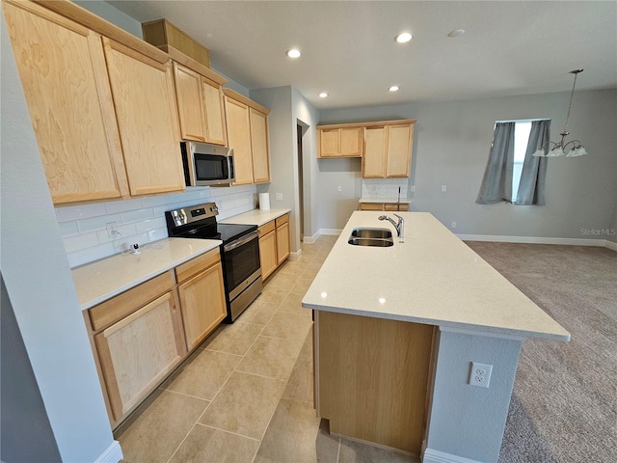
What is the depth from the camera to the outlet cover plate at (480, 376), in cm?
103.2
